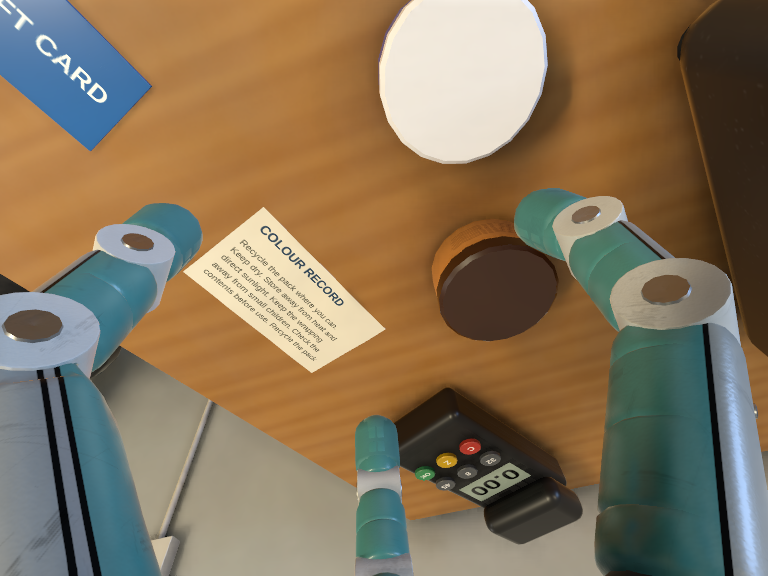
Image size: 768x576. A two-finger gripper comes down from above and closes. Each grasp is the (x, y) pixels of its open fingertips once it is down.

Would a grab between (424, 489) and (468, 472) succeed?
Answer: No

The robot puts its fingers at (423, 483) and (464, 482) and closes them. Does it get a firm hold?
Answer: Yes

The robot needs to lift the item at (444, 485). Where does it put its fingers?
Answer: [[421, 483], [468, 479]]

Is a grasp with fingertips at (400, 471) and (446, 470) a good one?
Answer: Yes

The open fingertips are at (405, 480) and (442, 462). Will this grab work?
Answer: No

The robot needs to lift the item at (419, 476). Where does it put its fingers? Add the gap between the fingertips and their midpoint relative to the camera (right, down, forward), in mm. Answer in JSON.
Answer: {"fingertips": [[402, 472], [445, 467]], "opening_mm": 39, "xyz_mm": [36, 163, 352]}

